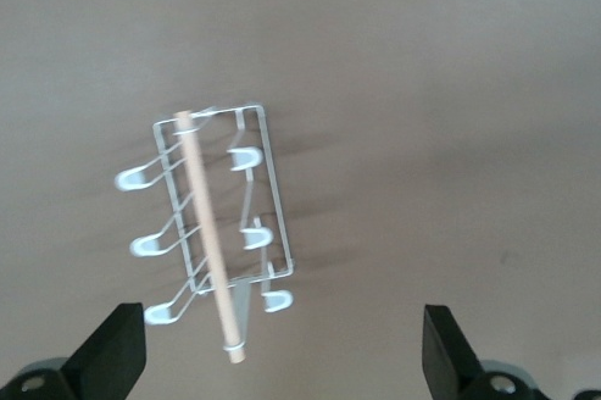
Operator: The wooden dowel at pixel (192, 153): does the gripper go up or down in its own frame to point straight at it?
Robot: up
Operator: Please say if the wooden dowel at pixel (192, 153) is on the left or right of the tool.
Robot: left
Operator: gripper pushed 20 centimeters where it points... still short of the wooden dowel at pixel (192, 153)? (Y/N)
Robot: Y
